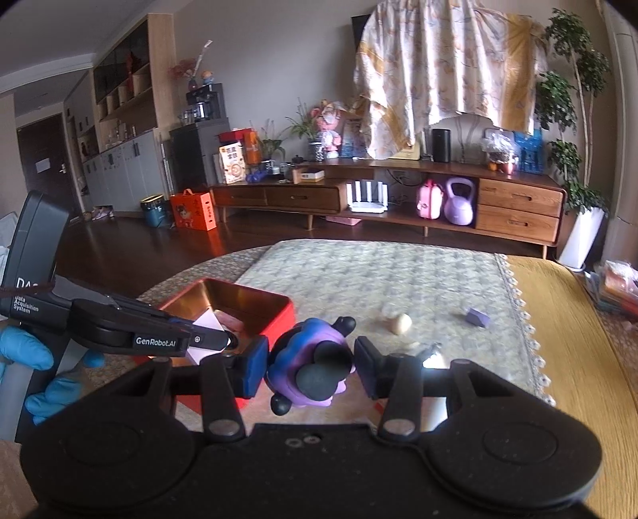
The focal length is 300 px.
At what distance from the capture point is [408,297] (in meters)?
0.474

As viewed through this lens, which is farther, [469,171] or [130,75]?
[130,75]

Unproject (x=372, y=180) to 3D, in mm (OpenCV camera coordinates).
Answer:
(384, -591, 1829)

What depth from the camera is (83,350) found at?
0.160m

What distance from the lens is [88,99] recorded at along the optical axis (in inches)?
109.14

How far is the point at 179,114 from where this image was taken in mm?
2427

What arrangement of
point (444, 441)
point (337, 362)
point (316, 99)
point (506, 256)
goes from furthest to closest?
point (316, 99), point (506, 256), point (337, 362), point (444, 441)

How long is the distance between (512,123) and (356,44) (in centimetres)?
107.5

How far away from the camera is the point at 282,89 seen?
1949 mm

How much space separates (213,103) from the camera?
2.175 m

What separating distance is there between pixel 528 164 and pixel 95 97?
4827mm

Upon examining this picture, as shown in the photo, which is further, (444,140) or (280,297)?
(444,140)

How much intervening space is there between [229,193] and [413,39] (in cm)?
175.1

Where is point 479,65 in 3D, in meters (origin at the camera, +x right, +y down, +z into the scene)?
(0.926, -1.152, 1.163)

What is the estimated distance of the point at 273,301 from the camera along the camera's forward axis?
411mm

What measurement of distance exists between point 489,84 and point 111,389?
6.178ft

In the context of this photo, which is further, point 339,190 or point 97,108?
point 97,108

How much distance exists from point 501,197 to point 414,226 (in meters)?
0.700

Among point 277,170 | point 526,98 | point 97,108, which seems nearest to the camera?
point 526,98

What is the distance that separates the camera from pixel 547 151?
125.8 cm

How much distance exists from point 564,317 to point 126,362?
0.721m

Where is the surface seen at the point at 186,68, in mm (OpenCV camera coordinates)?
(-1154, -1857, 2053)

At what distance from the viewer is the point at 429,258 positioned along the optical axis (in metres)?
0.579
